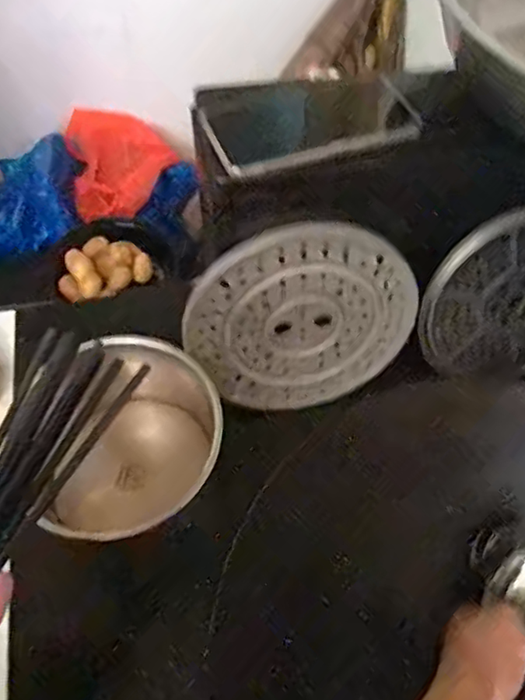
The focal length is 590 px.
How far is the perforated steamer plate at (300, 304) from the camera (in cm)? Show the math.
Opposite edges: (182, 316), (416, 316)
Actual size ≈ 22.6 cm
Size in pixels = 416 − 182 = 234 px
Depth = focal length × actual size / size in pixels = 590 × 22.6 / 234 = 57.0 cm
